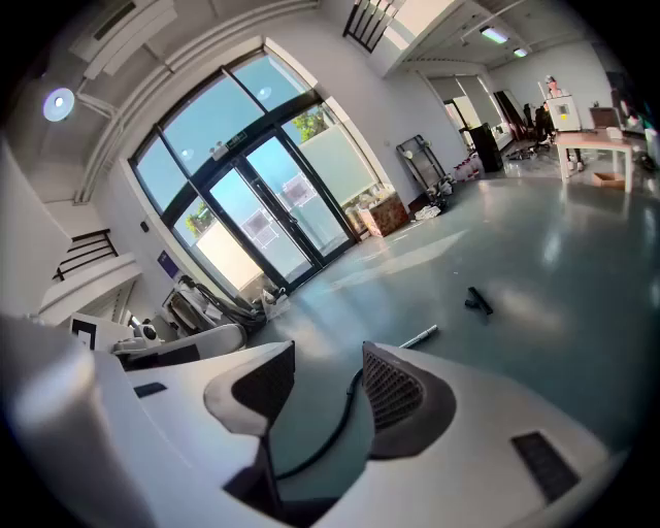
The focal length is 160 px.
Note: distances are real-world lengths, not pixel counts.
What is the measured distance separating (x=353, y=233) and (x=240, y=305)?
2.54 m

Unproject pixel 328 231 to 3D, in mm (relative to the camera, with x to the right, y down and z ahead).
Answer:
(-3, -649, 2739)

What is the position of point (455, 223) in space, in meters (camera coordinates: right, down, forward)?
(1.495, -0.528, 1.514)

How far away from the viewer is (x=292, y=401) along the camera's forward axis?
3.299 ft

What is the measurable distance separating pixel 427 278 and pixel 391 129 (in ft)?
8.56

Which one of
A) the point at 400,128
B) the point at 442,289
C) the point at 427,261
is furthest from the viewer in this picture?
the point at 400,128

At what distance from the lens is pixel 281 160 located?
2.20 m

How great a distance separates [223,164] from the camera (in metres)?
1.99

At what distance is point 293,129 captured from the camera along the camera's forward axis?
6.876 ft

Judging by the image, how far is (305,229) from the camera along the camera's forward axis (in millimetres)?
2638

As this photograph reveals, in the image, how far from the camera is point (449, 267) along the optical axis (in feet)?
3.75

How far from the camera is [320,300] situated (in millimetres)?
2054

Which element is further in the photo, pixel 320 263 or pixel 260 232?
pixel 320 263

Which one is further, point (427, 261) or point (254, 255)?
point (254, 255)

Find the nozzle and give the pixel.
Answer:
[477, 300]

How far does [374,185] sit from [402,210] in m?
0.77

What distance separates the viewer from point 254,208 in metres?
2.36

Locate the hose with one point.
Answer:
[337,433]

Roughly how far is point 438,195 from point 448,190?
0.25 m
